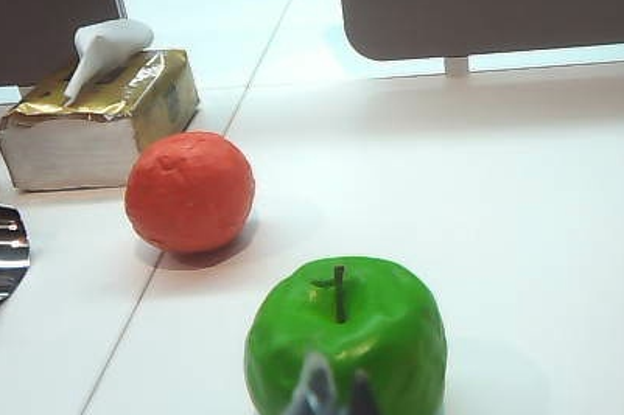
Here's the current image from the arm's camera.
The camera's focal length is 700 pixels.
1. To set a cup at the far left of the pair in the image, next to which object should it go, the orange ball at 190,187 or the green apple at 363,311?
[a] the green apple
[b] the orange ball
[b]
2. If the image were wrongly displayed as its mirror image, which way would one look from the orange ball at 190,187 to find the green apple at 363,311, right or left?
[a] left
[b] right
[a]
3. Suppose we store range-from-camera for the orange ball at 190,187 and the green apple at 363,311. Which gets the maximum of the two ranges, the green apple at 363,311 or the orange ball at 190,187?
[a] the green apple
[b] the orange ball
[b]
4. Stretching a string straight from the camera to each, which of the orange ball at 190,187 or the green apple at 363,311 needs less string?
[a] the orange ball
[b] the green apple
[b]
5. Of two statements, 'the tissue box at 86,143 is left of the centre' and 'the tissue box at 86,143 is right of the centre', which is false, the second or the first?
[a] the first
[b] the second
[b]
